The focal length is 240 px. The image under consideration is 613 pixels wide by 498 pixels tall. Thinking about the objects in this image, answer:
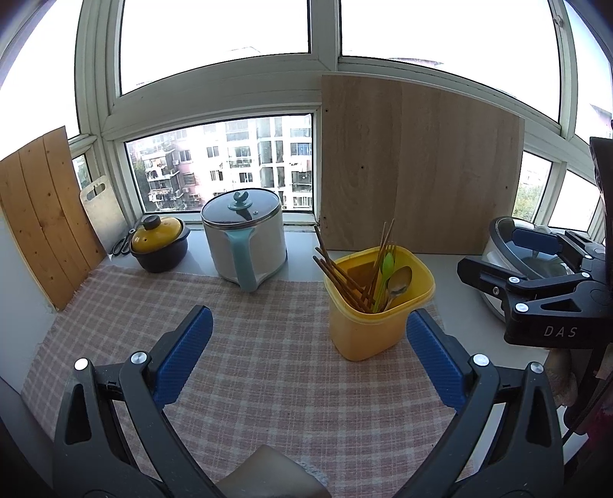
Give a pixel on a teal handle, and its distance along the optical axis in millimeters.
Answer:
(245, 241), 393 millimeters

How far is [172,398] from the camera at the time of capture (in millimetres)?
64

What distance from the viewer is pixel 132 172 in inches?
25.03

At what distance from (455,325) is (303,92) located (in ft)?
1.90

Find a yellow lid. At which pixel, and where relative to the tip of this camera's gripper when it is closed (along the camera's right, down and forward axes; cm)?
(159, 245), offset (-34.6, -2.7, 34.5)

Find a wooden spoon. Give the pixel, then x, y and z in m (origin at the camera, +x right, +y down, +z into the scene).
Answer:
(400, 279), at (0.146, 0.058, 0.347)

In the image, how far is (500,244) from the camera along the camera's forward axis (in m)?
0.35

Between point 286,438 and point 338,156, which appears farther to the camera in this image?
point 338,156

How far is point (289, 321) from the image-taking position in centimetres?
41.2

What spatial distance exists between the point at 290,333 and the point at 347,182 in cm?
33.7

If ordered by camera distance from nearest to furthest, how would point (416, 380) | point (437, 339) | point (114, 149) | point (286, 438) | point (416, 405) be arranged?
point (437, 339) < point (286, 438) < point (416, 405) < point (416, 380) < point (114, 149)

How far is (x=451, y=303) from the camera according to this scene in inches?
16.64

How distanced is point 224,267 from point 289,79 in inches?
17.08

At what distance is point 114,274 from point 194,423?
1.594ft

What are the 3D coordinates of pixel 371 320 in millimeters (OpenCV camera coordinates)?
(73, 89, 252)

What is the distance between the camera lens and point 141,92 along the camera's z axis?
438 millimetres

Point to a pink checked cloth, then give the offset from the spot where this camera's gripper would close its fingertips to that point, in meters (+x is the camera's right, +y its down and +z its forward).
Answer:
(245, 344), offset (-0.106, 0.141, 0.237)

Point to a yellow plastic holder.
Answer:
[373, 310]

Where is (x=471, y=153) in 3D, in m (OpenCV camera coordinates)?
(0.391, -0.212, 0.438)

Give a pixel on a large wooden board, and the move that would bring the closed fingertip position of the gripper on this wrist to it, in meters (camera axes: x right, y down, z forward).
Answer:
[417,168], offset (0.248, -0.200, 0.345)

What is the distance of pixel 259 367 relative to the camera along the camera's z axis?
0.34m

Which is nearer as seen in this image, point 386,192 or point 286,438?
point 286,438

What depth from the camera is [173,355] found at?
73 mm
